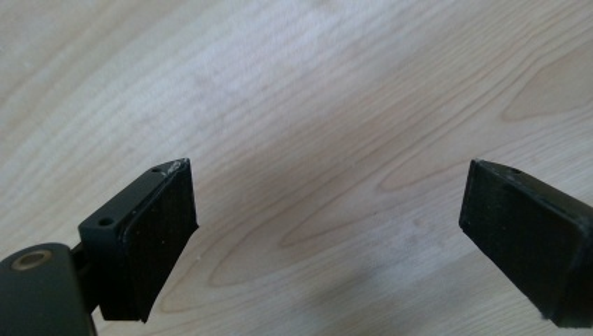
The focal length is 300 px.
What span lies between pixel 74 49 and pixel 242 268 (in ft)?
0.392

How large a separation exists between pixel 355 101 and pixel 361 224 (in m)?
0.054

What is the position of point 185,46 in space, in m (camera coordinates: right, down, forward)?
(-0.046, -0.050, 0.125)

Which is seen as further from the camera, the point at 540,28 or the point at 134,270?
the point at 540,28

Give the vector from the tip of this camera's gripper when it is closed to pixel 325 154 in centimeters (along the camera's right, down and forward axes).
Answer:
(0.2, -0.8, 2.0)

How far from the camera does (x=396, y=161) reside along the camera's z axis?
0.131 metres

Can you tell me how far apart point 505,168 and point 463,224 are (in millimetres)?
23

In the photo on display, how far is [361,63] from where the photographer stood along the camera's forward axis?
0.124 metres

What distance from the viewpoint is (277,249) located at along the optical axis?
14.0 centimetres

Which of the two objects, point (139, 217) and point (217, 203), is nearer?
point (139, 217)

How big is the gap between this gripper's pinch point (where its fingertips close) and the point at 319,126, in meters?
0.027

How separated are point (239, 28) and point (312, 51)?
0.031 metres

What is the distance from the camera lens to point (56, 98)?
0.428 ft

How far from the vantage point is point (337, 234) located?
0.138 meters

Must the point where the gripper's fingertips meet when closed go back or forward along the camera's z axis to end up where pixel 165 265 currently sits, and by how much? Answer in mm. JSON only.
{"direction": "back", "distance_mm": 32}

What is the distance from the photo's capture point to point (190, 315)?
14.7cm

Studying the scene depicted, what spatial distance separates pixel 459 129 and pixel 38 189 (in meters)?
0.189

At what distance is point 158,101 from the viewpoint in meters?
0.130

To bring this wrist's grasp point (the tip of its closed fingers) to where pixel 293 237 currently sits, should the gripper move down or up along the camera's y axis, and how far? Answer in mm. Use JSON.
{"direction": "down", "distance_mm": 30}

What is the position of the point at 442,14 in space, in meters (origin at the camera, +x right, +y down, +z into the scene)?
(0.058, -0.061, 0.120)

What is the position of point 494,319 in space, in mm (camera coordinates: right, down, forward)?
(93, 71, 142)

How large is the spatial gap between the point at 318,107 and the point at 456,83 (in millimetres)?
58

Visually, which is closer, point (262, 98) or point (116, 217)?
point (116, 217)

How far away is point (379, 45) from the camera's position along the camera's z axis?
123mm

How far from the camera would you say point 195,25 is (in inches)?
4.87
